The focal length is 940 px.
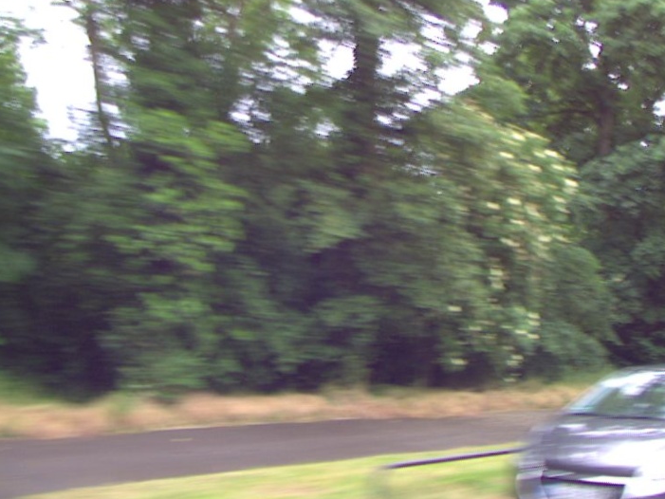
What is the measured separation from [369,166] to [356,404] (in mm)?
4009

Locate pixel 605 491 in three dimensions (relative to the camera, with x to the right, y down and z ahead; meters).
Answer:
(2.02, 1.73, 7.05)

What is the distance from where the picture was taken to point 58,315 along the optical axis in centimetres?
1970

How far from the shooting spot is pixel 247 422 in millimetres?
13914

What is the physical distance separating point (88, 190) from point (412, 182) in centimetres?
521

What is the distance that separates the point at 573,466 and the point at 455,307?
10.7 m

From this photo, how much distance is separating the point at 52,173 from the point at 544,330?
35.4ft

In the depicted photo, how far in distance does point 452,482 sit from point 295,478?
1.53 m

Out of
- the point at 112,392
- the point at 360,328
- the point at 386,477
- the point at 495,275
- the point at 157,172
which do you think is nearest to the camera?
the point at 386,477

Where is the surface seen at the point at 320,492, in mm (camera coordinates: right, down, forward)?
(-114, 2100, 8337)

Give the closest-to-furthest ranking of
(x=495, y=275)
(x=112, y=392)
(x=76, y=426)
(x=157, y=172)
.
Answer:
(x=76, y=426), (x=112, y=392), (x=157, y=172), (x=495, y=275)

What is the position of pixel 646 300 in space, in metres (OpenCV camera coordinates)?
(8.56, 1.38, 26.83)

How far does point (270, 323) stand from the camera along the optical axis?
15.4 metres

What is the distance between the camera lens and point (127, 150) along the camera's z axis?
13.9m

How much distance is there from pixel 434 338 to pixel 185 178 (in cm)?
798

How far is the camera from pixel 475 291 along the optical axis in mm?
17043

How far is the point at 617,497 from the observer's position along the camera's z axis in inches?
277

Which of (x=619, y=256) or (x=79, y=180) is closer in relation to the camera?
(x=79, y=180)

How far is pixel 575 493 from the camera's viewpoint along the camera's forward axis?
7.20 m

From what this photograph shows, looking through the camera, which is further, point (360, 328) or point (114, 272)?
point (360, 328)

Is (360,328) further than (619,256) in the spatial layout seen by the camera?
No

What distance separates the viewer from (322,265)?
17.3m

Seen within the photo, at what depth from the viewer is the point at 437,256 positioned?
16.2 metres
